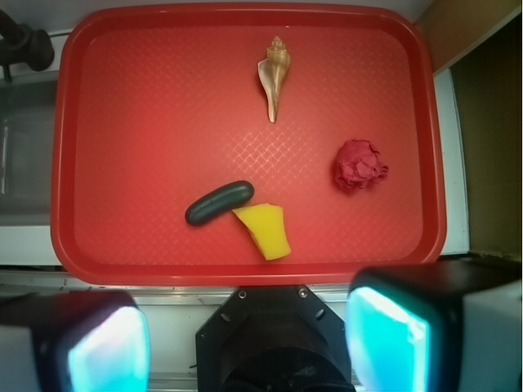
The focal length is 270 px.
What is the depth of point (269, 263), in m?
0.268
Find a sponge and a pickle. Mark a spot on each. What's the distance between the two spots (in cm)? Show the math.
Sponge: pixel (265, 229), depth: about 24.4 cm
Pickle: pixel (219, 203), depth: about 25.5 cm
Offset across the image: about 4.9 cm
Depth offset = 25.5 - 24.4 = 1.1 cm
Distance = sqrt(offset across the image^2 + depth offset^2) = sqrt(4.9^2 + 1.1^2) = 5.0 cm
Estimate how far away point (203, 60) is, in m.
0.282
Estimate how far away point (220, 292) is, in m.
0.258
